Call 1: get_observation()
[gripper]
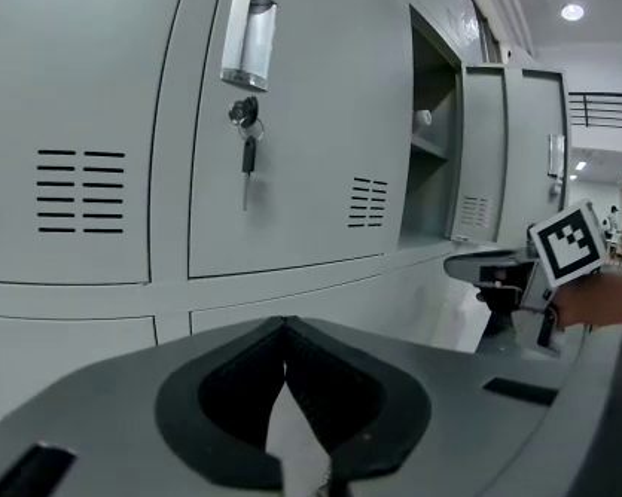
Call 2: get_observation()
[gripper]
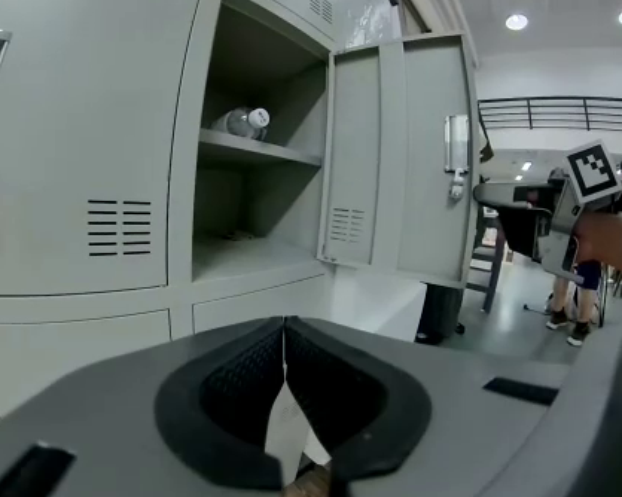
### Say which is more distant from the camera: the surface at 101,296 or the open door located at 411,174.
The open door located at 411,174.

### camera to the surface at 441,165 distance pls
340 mm.

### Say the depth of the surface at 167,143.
198 mm.

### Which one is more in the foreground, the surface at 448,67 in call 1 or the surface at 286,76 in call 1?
The surface at 286,76 in call 1.

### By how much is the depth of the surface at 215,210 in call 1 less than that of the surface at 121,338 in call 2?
39 mm.

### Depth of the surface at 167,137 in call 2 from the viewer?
197 mm.

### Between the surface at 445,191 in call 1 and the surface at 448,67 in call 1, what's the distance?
310 mm.

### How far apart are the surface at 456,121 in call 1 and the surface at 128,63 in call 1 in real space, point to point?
628 mm.

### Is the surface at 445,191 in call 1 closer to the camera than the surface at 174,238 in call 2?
No.

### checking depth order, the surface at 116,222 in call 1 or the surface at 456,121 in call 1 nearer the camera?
The surface at 116,222 in call 1.

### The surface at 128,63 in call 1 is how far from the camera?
92 mm.

